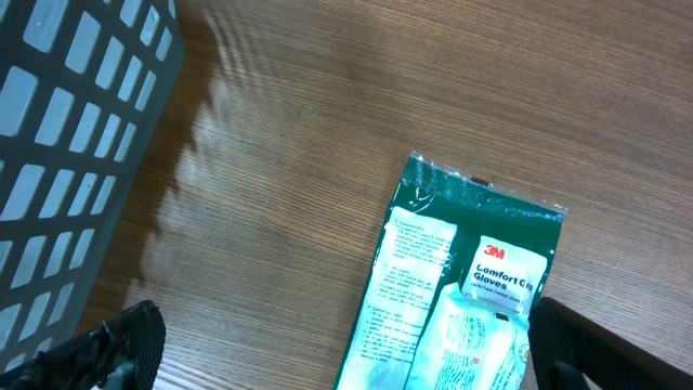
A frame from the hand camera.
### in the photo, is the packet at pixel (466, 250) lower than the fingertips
no

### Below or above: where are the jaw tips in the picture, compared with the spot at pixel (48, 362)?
above

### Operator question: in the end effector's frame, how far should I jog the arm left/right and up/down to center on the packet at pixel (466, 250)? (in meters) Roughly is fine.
right 0.09 and down 0.09

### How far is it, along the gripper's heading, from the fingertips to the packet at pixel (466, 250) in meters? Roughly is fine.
0.16

